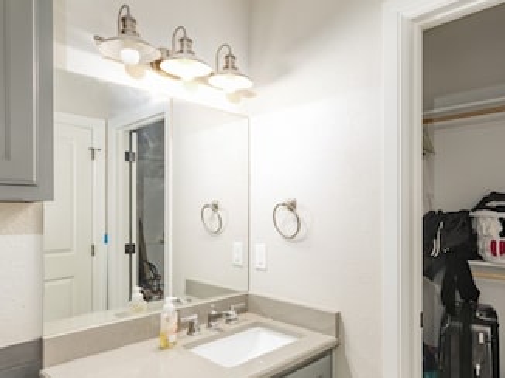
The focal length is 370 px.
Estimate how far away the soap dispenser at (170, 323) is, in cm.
151.6
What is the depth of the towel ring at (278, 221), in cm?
176.7
